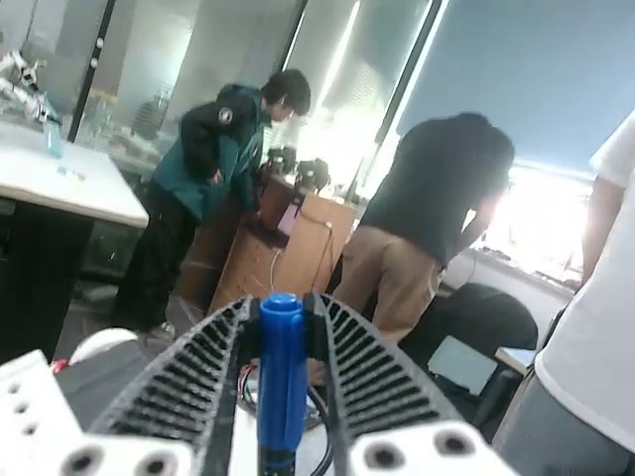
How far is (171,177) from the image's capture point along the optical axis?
1.633 metres

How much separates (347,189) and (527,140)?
1.049 m

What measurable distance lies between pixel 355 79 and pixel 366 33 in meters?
0.259

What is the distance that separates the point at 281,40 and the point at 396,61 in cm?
78.3

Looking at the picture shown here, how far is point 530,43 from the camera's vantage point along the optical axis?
2.161 meters

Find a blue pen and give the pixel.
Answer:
(280, 366)

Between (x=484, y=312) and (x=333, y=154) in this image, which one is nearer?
(x=484, y=312)

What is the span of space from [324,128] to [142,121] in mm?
1016

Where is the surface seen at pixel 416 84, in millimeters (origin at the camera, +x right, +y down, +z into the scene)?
(611, -862, 2656)

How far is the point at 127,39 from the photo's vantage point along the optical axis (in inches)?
77.61

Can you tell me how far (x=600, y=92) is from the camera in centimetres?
188.4

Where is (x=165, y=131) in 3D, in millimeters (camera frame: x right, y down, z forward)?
(-701, -479, 2160)

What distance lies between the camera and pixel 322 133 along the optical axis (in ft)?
8.634

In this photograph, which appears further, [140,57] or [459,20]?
[459,20]

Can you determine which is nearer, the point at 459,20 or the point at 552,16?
the point at 552,16

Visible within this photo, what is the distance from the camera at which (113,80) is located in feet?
6.537

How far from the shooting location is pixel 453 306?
5.536ft

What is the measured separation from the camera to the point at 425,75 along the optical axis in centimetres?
262.3
